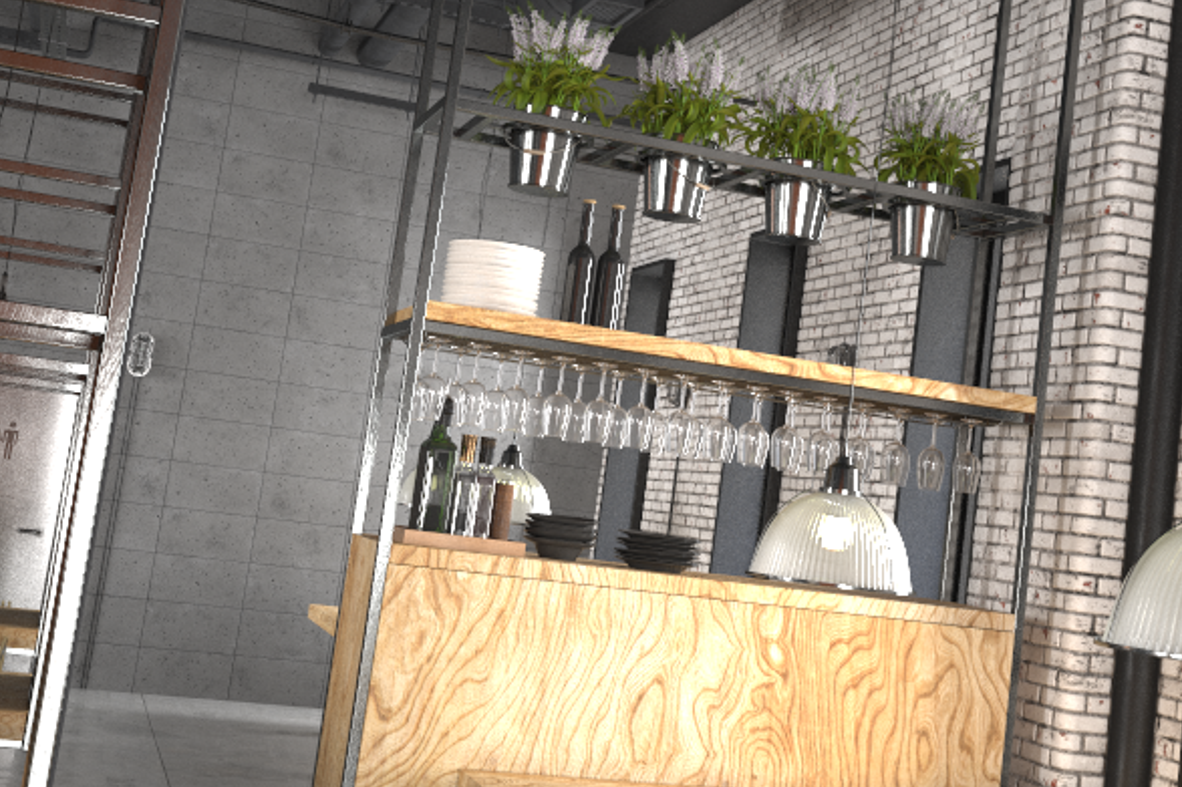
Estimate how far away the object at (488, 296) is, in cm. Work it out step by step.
Opposite edges: (437, 297), (538, 299)
Actual size ≈ 34.9 cm
Size in pixels = √((538 − 437)² + (299 − 297)²) = 101 px
Focal length ≈ 1790 px
Distance = focal length × actual size / size in pixels = 1790 × 34.9 / 101 = 618.5 cm
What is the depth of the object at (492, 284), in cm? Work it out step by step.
Opposite edges: (442, 286), (540, 286)
Actual size ≈ 34.1 cm
Size in pixels = 540 − 442 = 98 px
Distance = focal length × actual size / size in pixels = 1790 × 34.1 / 98 = 622.8 cm
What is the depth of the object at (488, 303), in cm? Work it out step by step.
Opposite edges: (439, 300), (538, 303)
Actual size ≈ 34.0 cm
Size in pixels = √((538 − 439)² + (303 − 300)²) = 99 px
Distance = focal length × actual size / size in pixels = 1790 × 34.0 / 99 = 614.7 cm
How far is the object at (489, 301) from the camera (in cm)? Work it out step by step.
Opposite edges: (440, 299), (537, 299)
Actual size ≈ 33.3 cm
Size in pixels = 537 − 440 = 97 px
Distance = focal length × actual size / size in pixels = 1790 × 33.3 / 97 = 614.5 cm
